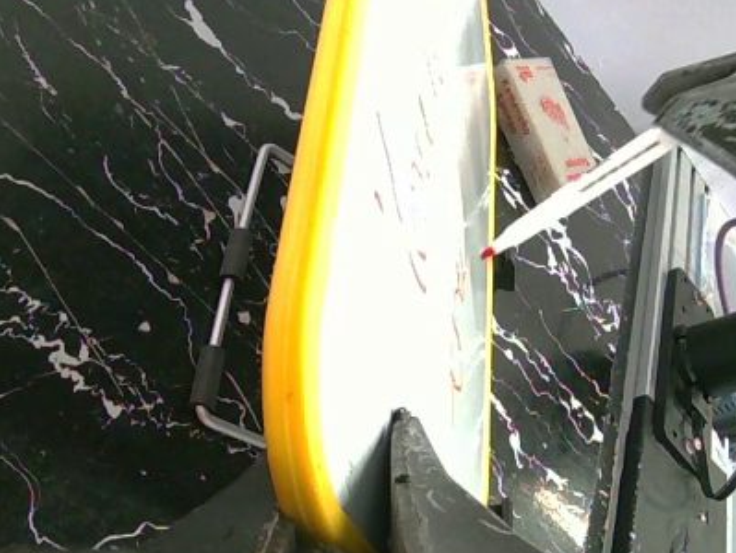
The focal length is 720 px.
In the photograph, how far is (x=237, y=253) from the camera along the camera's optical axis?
1.065 feet

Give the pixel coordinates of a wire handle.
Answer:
(220,314)

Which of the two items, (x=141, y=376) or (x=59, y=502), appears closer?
(x=59, y=502)

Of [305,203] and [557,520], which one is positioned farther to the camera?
[557,520]

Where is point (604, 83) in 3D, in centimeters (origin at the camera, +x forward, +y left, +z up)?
(79.1, -25.2, 20.4)

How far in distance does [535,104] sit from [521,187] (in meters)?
0.062

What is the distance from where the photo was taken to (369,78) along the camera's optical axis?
12.2 cm

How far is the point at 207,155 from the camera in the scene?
1.109 feet

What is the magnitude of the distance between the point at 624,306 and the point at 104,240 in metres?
0.433

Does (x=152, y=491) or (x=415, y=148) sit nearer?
(x=415, y=148)

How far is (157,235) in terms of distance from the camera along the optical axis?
0.991 ft

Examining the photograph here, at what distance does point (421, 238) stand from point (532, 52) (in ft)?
1.693

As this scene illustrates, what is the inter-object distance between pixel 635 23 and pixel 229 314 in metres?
0.606

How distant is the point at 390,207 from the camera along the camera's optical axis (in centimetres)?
14.1

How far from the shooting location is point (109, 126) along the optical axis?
0.307 m

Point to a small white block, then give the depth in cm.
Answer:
[537,115], 53.7 cm

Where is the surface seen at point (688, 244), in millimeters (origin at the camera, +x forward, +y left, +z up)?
(719, -317, 31)

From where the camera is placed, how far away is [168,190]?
1.032 ft

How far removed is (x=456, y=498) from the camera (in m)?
0.098
